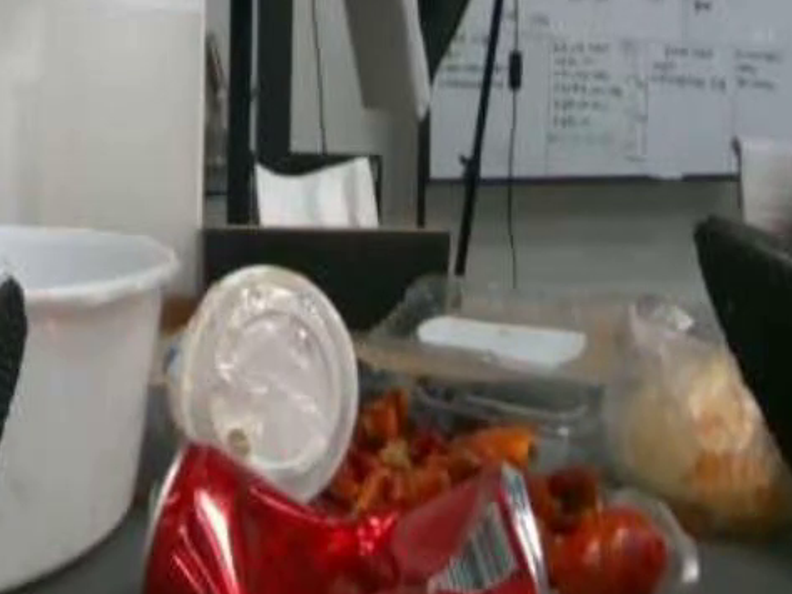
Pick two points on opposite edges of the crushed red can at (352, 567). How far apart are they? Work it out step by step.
Physical span ≈ 12.6 cm
Opposite edges: (145, 553), (547, 582)
Span in pixels = √((547 − 145)² + (582 − 553)²) = 403 px
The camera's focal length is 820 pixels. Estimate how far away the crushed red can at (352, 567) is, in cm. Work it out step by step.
Distance from the camera = focal length × physical span ÷ span in pixels = 820 × 12.6 ÷ 403 = 25.6 cm
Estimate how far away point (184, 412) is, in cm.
36.5
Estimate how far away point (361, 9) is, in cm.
142.2
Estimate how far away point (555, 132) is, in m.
2.743
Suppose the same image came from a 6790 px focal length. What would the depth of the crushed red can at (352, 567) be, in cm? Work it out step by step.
Distance from the camera = focal length × physical span ÷ span in pixels = 6790 × 12.6 ÷ 403 = 212.3 cm
